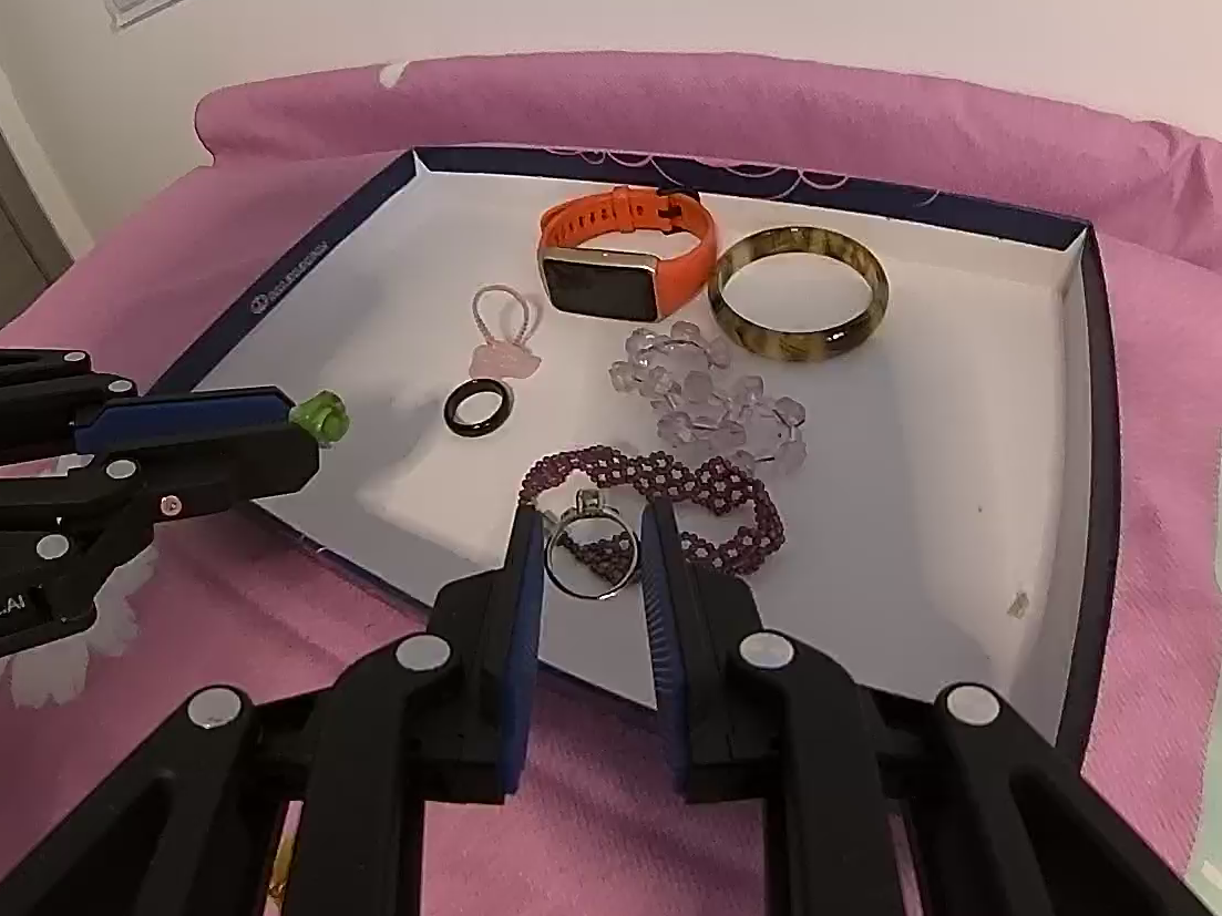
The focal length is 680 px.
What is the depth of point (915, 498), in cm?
16.2
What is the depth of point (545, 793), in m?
0.131
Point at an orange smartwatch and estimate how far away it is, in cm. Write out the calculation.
Position in the image: (586, 278)
Opposite edges: (540, 247), (715, 260)
Size in pixels = sqrt((715 - 540)^2 + (260 - 247)^2) = 175 px
Physical size: about 6.1 cm
Distance = focal length * physical size / size in pixels = 680 * 6.1 / 175 = 23.7 cm
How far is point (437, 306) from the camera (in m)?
0.264
